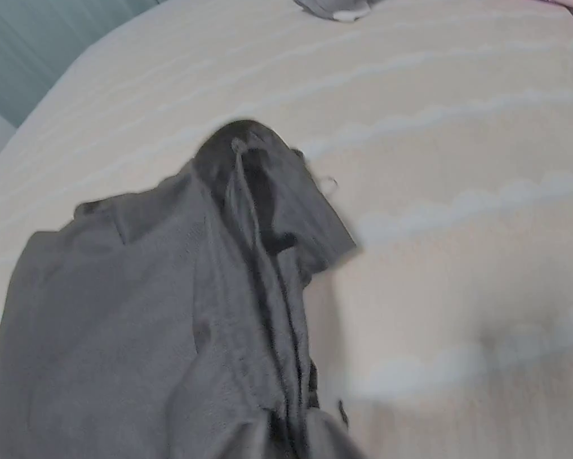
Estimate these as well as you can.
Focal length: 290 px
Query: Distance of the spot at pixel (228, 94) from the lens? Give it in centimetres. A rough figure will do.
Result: Maybe 28 cm.
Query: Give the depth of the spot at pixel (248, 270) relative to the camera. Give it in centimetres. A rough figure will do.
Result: Approximately 15 cm.
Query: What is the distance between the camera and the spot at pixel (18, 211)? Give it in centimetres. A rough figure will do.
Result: 35 cm or so.
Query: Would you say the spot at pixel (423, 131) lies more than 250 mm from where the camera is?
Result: Nope
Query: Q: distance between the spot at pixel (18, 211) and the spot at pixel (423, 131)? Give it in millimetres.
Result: 526 mm
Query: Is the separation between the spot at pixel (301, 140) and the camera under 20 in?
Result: Yep
